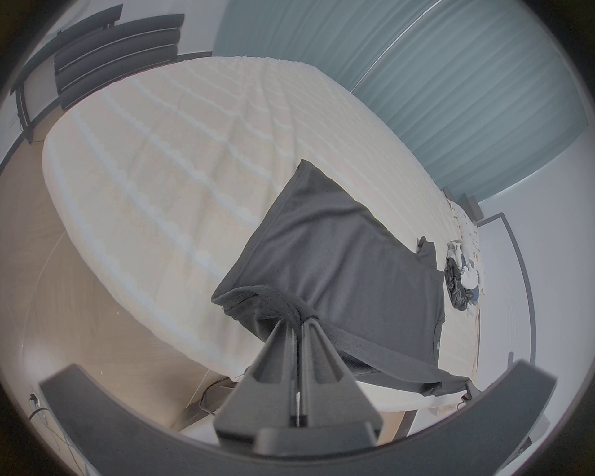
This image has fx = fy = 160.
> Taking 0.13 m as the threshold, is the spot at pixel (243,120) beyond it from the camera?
yep
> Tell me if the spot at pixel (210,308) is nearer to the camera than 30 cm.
yep
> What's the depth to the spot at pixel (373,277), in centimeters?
26.8 cm
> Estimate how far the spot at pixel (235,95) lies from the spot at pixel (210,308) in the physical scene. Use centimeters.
42.7 cm
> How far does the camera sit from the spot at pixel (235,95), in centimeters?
28.2 cm
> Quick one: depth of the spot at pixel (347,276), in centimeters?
24.0 cm
